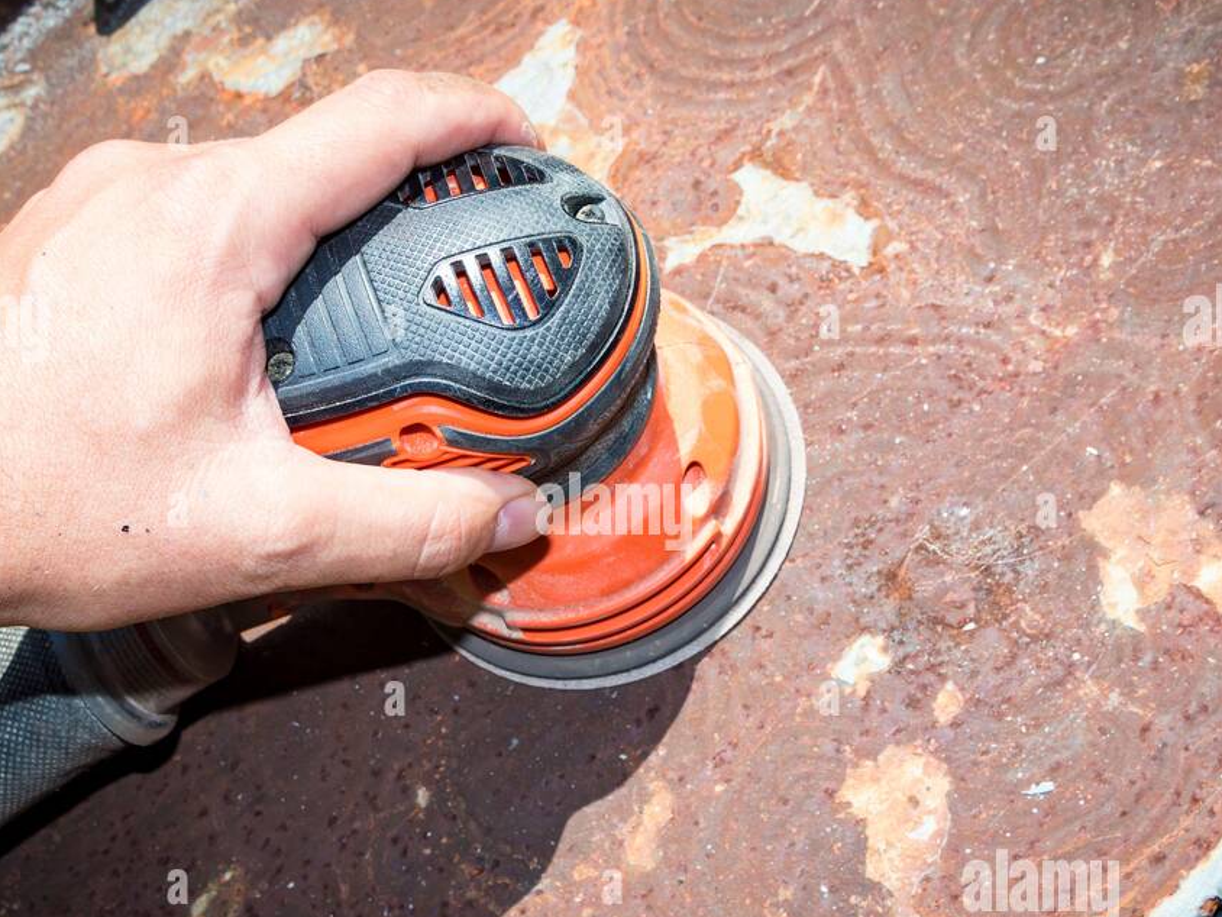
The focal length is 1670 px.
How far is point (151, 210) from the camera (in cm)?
37.9
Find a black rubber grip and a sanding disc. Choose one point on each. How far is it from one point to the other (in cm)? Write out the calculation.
Black rubber grip: pixel (469, 302), depth ≈ 38.8 cm
Sanding disc: pixel (721, 593), depth ≈ 47.7 cm
Gap in the image plane ≈ 9.3 cm
Depth gap = 47.7 − 38.8 = 8.9 cm
Total distance = √(gap in the image plane² + depth gap²) = √(9.3² + 8.9²) = 12.9 cm
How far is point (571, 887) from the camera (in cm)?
47.0
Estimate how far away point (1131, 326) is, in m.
0.471
